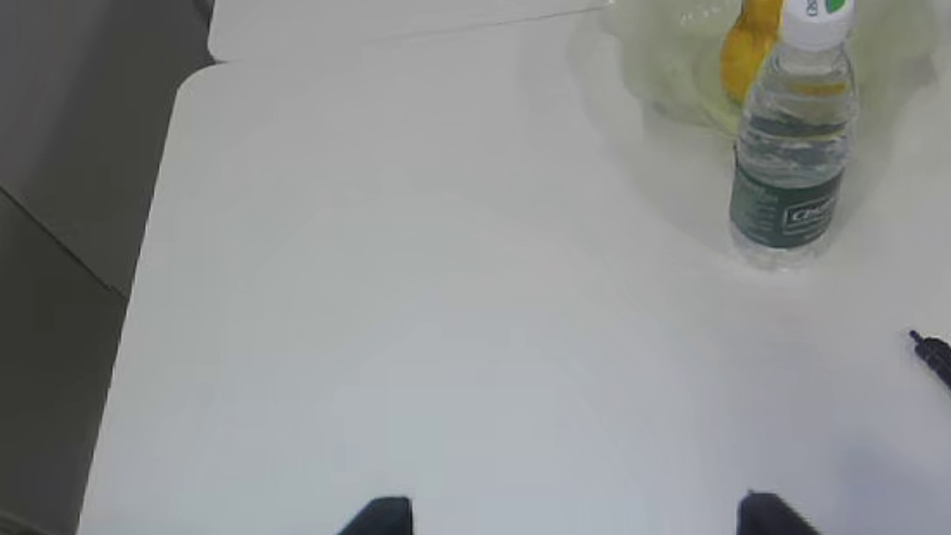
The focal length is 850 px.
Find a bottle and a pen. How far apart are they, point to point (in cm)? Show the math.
Bottle: at (802, 101), depth ≈ 41.6 cm
Pen: at (941, 359), depth ≈ 47.3 cm
Gap across the image ≈ 15.7 cm
Depth gap = 47.3 - 41.6 = 5.7 cm
Straight-line distance = √(gap across the image² + depth gap²) = √(15.7² + 5.7²) = 16.7 cm
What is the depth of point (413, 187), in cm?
59.9
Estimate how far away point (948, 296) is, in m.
0.50
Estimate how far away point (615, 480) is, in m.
0.47
